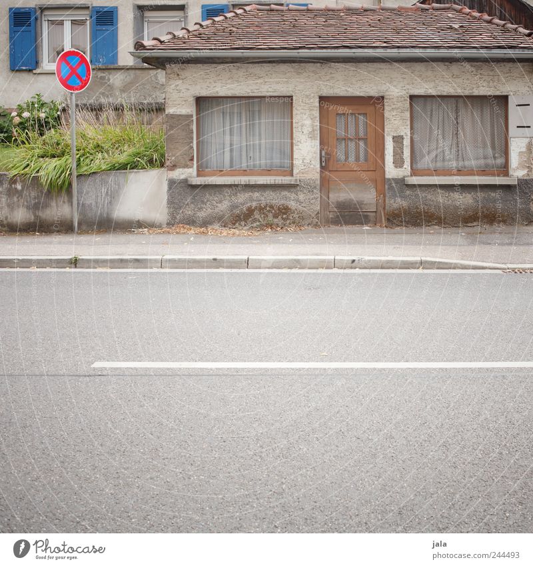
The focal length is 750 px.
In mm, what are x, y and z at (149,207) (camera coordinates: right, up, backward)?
(-2355, 1530, -15203)

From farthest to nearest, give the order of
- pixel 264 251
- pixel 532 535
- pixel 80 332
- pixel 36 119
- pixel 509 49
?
1. pixel 36 119
2. pixel 509 49
3. pixel 264 251
4. pixel 80 332
5. pixel 532 535

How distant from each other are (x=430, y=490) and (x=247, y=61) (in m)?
13.0

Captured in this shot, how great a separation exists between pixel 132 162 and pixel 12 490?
12853 mm

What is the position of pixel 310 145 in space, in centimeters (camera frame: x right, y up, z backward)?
(88, 278, -1530)

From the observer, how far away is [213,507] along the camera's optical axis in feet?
10.3

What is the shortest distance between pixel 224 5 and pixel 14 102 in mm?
7038

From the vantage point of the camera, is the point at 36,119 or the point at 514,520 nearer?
the point at 514,520

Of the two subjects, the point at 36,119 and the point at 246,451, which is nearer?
the point at 246,451

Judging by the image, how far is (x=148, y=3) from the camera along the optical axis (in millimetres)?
23094

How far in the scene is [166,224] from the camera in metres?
15.3

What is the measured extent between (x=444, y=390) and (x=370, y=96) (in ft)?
37.6

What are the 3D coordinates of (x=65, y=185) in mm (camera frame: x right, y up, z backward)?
(-3965, 1933, -14898)

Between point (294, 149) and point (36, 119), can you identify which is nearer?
point (294, 149)

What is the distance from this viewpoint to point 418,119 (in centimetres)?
1554

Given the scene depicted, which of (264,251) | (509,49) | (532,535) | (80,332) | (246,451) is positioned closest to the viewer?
(532,535)

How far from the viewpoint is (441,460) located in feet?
11.9

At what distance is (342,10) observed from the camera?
690 inches

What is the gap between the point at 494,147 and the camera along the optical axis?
618 inches

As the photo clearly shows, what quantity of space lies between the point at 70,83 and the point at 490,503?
485 inches

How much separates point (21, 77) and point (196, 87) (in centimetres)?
1022

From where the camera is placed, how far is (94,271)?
10.8m

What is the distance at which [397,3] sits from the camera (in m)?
23.1
